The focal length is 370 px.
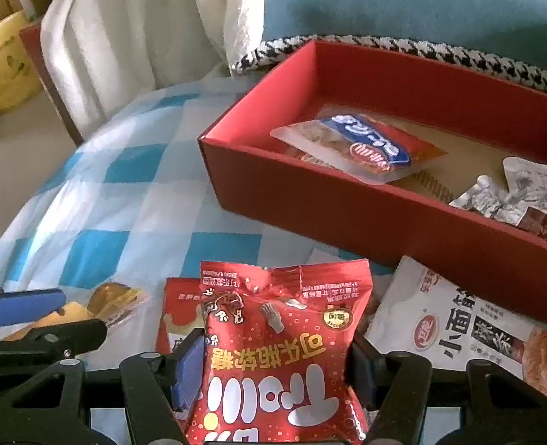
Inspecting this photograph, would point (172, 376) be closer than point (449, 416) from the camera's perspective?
Yes

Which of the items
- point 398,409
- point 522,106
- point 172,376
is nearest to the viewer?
point 398,409

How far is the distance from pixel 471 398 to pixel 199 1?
37.7 cm

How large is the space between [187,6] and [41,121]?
104.2 centimetres

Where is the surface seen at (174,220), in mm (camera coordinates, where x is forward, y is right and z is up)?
(291, -79, 2)

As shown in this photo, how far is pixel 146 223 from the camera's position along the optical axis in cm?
29.2

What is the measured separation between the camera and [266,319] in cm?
13.0

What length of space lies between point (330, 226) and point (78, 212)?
0.231 metres

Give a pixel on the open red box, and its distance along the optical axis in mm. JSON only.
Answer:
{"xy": [429, 224], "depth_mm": 192}

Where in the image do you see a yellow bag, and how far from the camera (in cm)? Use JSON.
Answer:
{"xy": [2, 64], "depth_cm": 108.8}

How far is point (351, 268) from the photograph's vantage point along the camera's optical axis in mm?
142

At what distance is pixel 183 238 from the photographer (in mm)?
278

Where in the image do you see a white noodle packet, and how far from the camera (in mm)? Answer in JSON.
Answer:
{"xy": [479, 329], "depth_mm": 173}

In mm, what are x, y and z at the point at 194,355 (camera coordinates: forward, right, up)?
(110, -25, -41)

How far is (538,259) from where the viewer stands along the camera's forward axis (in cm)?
16.2

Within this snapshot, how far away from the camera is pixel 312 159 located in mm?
225

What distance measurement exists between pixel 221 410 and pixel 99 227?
23.3 centimetres

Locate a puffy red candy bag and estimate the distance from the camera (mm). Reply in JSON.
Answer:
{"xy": [284, 349], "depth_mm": 123}

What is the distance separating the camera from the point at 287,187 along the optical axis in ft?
0.763

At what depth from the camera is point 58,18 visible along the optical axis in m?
0.370

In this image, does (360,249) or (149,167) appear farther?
(149,167)
